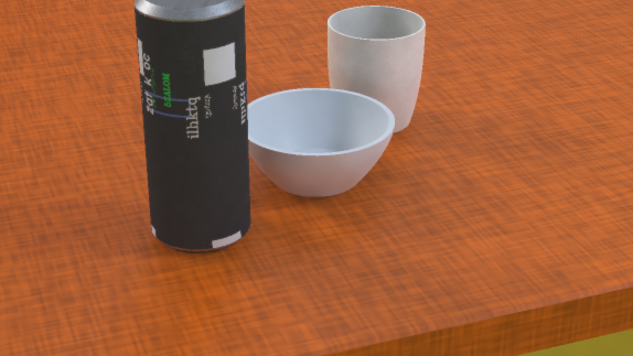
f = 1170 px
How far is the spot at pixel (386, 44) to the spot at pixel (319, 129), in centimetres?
6.5
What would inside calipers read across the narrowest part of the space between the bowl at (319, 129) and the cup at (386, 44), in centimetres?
1.2
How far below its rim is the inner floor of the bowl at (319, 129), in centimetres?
3.1
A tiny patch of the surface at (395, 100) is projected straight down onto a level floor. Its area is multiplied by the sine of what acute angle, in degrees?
7
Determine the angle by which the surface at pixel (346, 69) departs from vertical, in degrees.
2
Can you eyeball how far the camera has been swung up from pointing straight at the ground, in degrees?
62
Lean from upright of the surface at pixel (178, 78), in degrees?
0
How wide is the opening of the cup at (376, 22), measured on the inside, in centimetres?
5.8
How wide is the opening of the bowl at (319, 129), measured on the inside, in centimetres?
8.4
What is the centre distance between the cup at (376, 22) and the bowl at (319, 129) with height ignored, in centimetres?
8.7
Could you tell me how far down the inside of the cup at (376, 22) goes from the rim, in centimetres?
6.3
